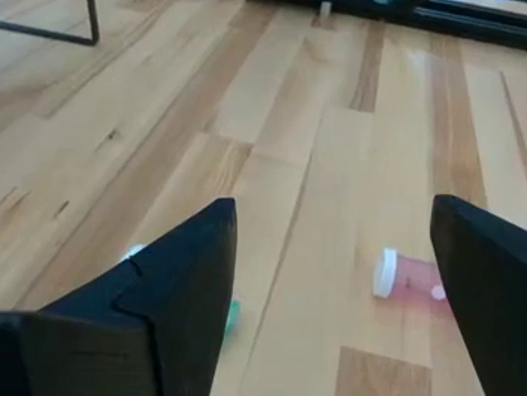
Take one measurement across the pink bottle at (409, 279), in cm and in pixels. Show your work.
Real size ≈ 2.3 cm
Edge pixels: (409, 300), (410, 259)
Size in the image = sqrt((410 - 409)^2 + (300 - 259)^2) = 41 px
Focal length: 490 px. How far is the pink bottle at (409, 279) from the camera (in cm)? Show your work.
Distance from the camera = focal length * real size / size in the image = 490 * 2.3 / 41 = 27.5 cm
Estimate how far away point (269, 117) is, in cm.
40.4
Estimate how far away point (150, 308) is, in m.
0.060
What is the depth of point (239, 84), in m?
0.440
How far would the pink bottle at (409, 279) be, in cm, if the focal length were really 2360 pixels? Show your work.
Distance from the camera = focal length * real size / size in the image = 2360 * 2.3 / 41 = 132.4 cm
